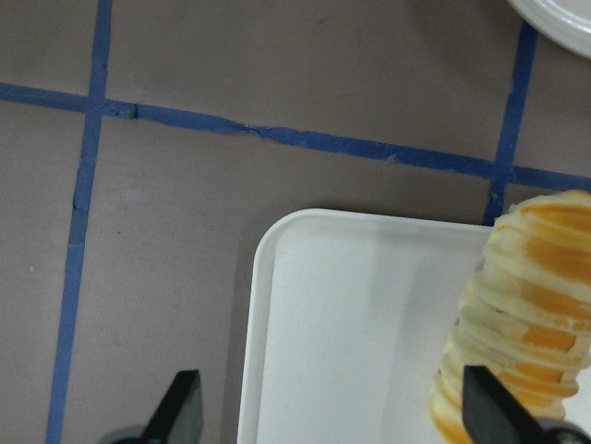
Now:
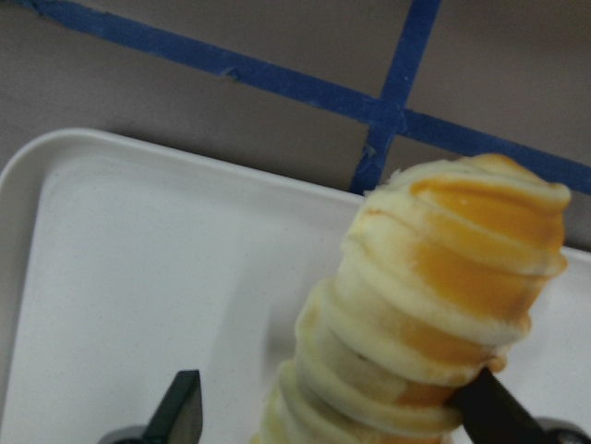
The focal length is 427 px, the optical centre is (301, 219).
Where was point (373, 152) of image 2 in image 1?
[496, 196]
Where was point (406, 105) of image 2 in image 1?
[513, 163]
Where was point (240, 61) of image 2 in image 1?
[399, 150]
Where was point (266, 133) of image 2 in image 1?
[422, 194]
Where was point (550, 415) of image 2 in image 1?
out of view
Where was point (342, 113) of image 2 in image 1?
[471, 174]
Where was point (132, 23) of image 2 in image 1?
[325, 135]
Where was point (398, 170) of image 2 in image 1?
[513, 204]
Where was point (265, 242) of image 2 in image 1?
[430, 265]
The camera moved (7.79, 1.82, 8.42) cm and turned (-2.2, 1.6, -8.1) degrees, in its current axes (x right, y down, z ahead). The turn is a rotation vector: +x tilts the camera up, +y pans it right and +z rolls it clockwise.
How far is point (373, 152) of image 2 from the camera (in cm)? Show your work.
Match in image 1: (496, 196)
Lens distortion: small
Without the rotation = (496, 196) rotated by (2.2, -1.6, 8.1) degrees = (485, 207)
Parallax in x = 485 − 373 = 112 px
Pixels from centre = 485 − 301 = 184 px
Depth = (focal length × move right − pixels from centre × move ahead) ÷ parallax = (427 × 7.79 − 184 × 8.42) ÷ 112 = (3326.33 − 1549.28) ÷ 112 = 1777.05 ÷ 112 = 15.9 cm
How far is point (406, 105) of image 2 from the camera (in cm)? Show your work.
Match in image 1: (513, 163)
Lens distortion: small
Without the rotation = (513, 163) rotated by (2.2, -1.6, 8.1) degrees = (506, 177)
Parallax in x = 506 − 406 = 100 px
Pixels from centre = 506 − 301 = 205 px
Depth = (focal length × move right − pixels from centre × move ahead) ÷ parallax = (427 × 7.79 − 205 × 8.42) ÷ 100 = (3326.33 − 1726.1) ÷ 100 = 1600.23 ÷ 100 = 16.0 cm
